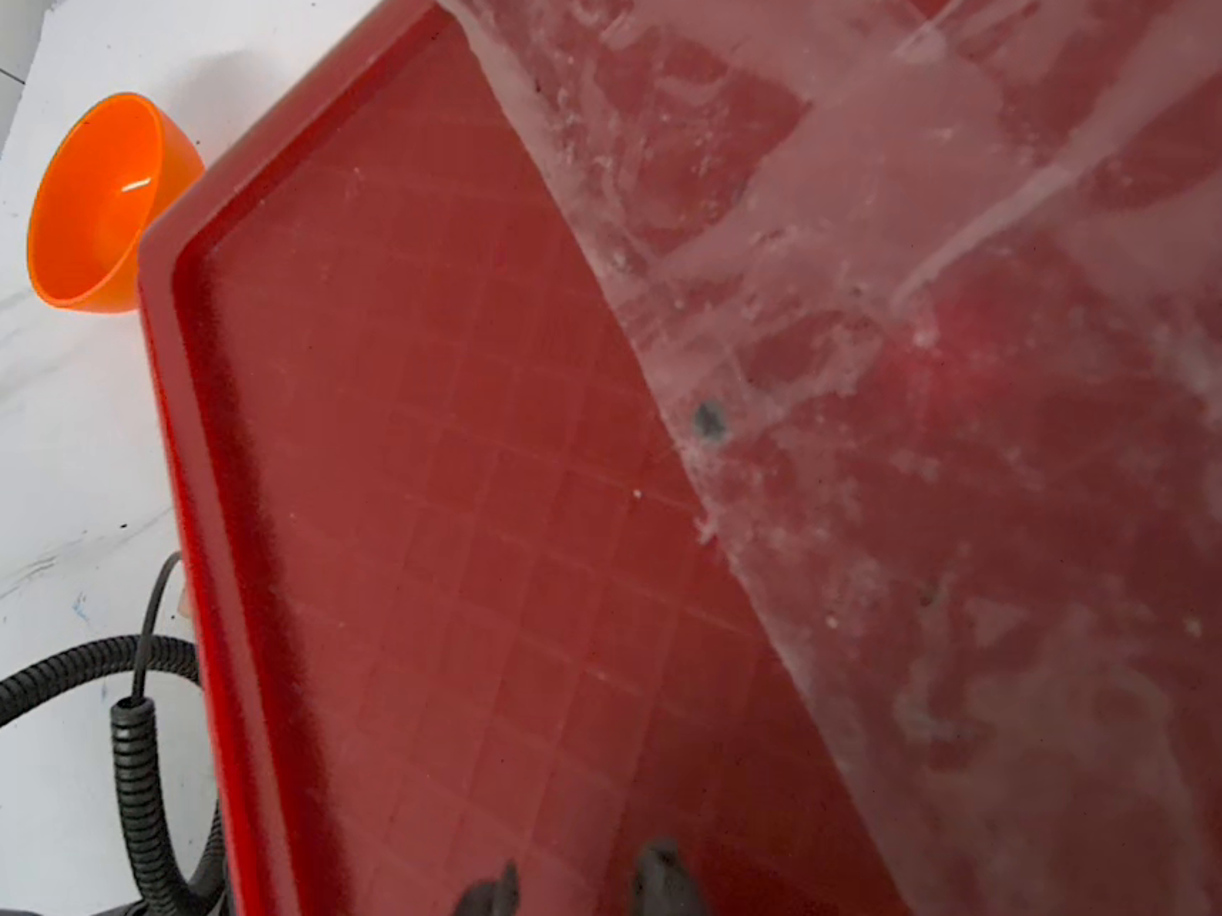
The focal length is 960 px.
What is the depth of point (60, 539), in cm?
50.8
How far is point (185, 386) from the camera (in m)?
0.159
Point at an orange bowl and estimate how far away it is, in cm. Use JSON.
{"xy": [120, 165], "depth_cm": 53.0}
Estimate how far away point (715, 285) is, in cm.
11.8
